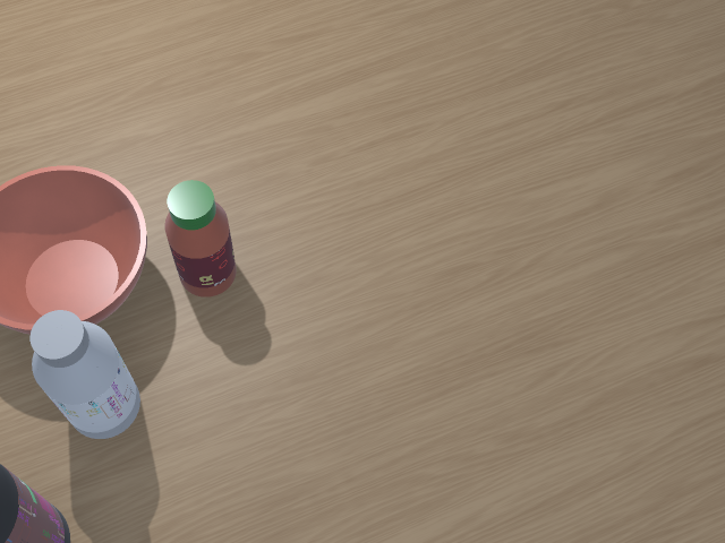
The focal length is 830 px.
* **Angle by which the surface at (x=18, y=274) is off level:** 51 degrees
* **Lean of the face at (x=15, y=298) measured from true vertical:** 37 degrees
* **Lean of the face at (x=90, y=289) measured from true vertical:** 90 degrees
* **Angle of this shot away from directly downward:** 28 degrees
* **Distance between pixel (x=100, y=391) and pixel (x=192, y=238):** 115 millimetres
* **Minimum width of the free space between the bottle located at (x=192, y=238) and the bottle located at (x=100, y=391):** 76 millimetres
